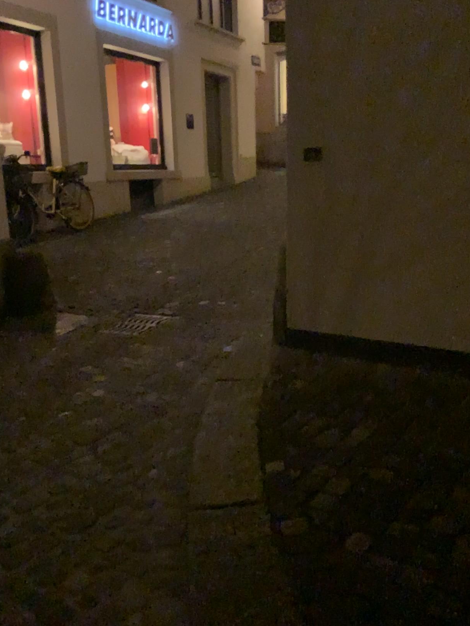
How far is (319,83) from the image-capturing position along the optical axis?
3.33 metres

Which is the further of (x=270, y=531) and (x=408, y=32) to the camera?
(x=408, y=32)

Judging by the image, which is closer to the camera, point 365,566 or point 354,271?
point 365,566

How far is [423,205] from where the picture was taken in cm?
317

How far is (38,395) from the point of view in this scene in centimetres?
341

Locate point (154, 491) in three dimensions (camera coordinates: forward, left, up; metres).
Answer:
(2.39, 0.31, -0.70)

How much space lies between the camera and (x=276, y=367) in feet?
11.3

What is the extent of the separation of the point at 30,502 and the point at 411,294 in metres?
2.16

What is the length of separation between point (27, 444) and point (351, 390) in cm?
158

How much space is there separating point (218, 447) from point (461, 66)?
7.03ft

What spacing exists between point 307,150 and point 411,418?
163cm

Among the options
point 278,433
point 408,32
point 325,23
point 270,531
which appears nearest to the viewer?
point 270,531

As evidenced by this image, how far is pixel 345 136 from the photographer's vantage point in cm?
333

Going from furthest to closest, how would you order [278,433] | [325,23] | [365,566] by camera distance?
[325,23] > [278,433] > [365,566]

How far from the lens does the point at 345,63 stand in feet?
10.6

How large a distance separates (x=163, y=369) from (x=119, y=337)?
0.82m

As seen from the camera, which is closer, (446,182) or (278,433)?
(278,433)

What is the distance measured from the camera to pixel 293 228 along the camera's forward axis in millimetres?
3608

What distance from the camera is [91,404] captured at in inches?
127

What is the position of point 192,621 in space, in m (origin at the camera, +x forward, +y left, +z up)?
(1.67, 0.12, -0.84)

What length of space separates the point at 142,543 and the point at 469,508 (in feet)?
3.63

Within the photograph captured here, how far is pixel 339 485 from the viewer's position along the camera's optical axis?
7.26 feet

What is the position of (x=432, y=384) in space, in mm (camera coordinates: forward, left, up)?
(3049, -990, -358)
